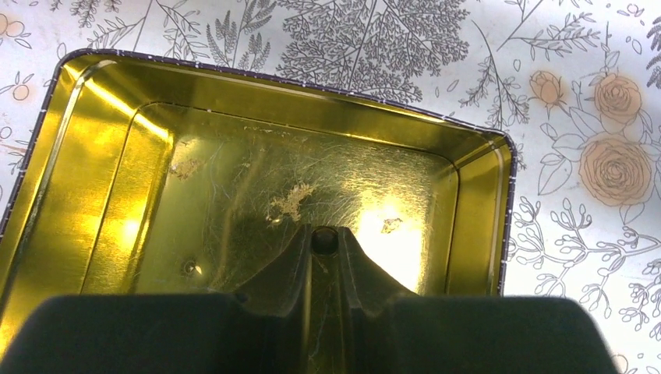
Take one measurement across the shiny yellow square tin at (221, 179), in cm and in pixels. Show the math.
Physical size ≈ 19.8 cm
Opposite edges: (14, 203), (511, 147)
Size in pixels = √((511 - 14)² + (203 - 147)²) = 500 px
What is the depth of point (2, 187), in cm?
16.6
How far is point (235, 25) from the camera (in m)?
0.184
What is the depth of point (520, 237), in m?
0.170
